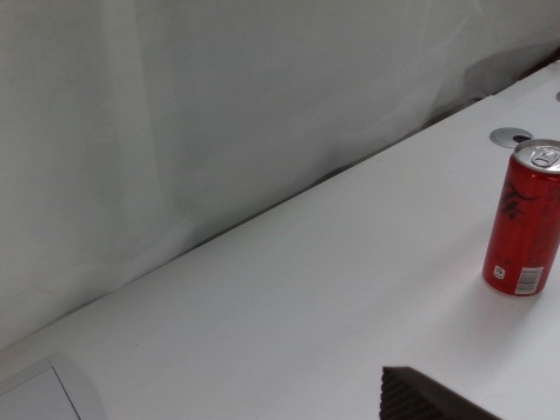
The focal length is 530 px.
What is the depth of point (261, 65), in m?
0.524
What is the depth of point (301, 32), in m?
0.534
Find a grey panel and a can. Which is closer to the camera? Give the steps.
Grey panel: at (32, 399), depth ≈ 48.7 cm
Can: at (530, 218), depth ≈ 42.9 cm
Compare the depths: 42.9 < 48.7
Closer to the camera: can
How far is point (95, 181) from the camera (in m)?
0.475
